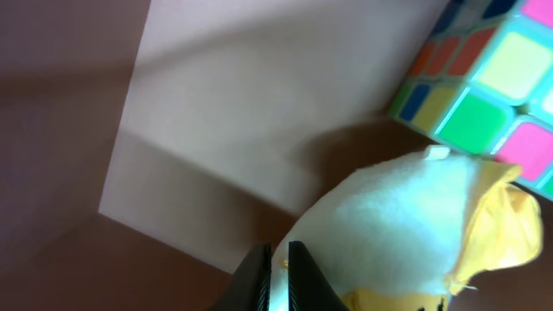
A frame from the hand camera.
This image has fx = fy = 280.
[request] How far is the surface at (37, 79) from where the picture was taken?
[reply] Somewhere near 4 inches.
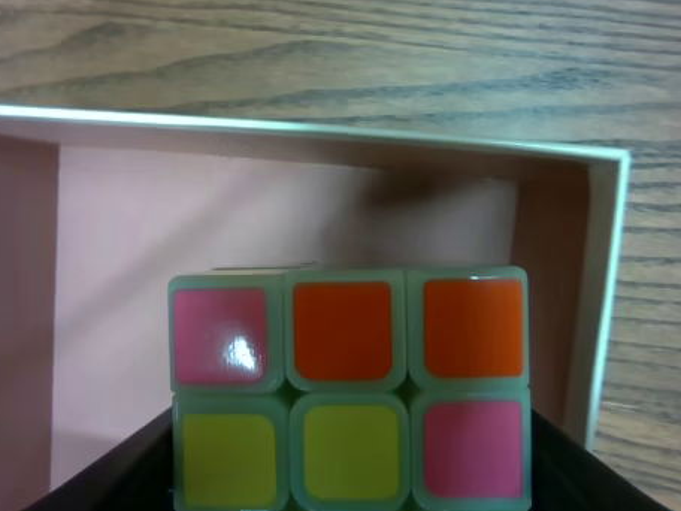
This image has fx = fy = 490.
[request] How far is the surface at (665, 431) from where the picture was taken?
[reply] Somewhere near 7 inches.
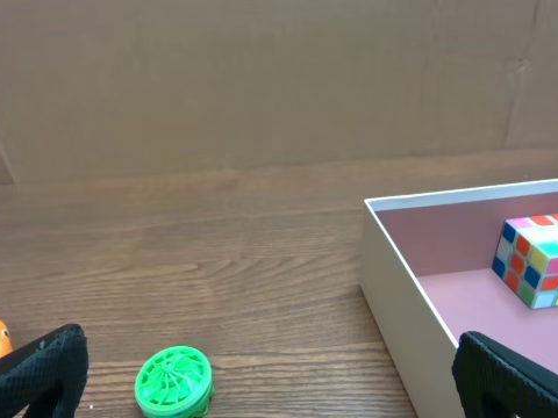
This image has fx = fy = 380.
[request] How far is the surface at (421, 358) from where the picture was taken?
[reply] Somewhere near 9 inches.
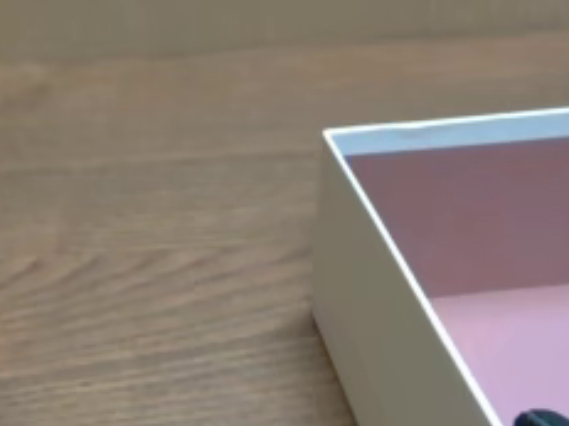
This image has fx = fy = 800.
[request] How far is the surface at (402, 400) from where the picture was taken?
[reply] Somewhere near 10 inches.
